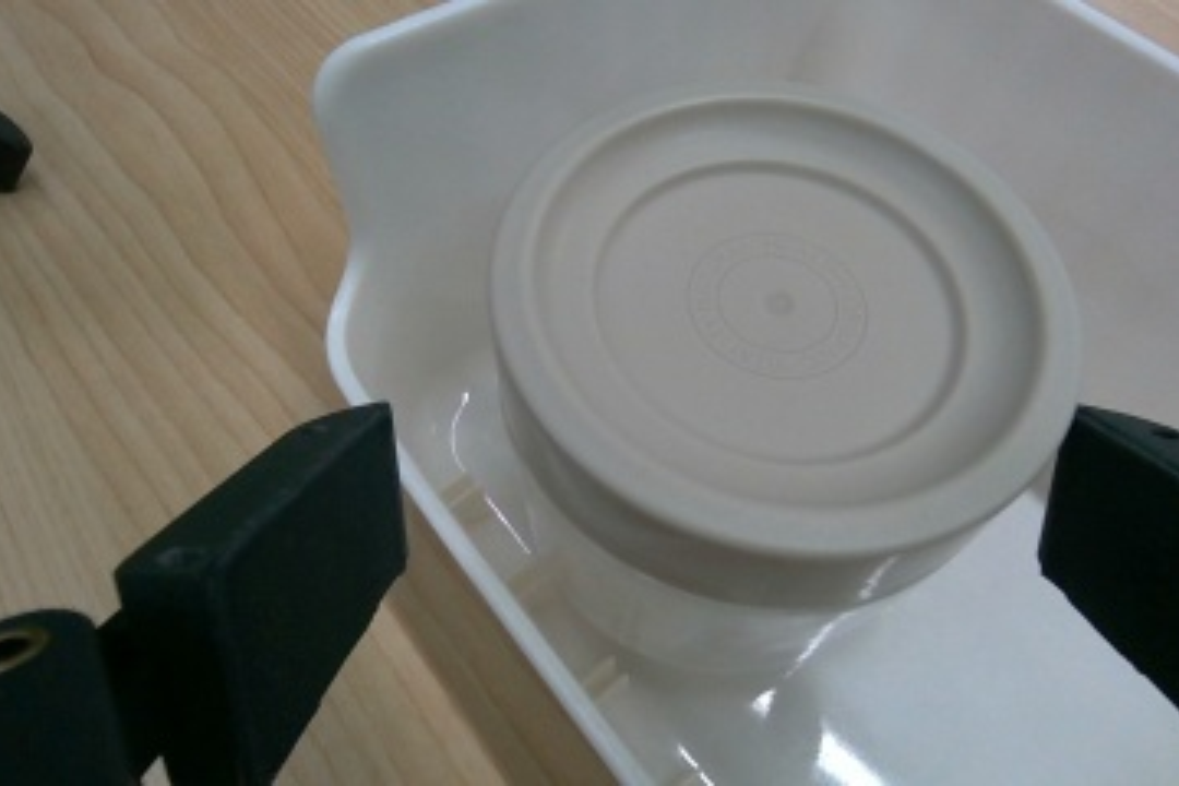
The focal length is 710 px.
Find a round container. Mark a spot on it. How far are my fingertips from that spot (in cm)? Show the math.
Where the fingertips would meet: at (712, 447), depth ≈ 11.2 cm
Round container: at (781, 299), depth ≈ 10.0 cm
Ahead = object depth − fingertip depth = 10.0 − 11.2 = -1.2 cm
Right of the fingertips ≈ 0.9 cm
Down from the fingertips ≈ -2.2 cm
Straight-line distance = √(ahead² + right² + down²) = √((-1.2)² + 0.9² + (-2.2)²) = 2.7 cm
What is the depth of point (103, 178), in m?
0.212
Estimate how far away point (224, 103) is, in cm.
23.2
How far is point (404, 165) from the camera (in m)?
0.129
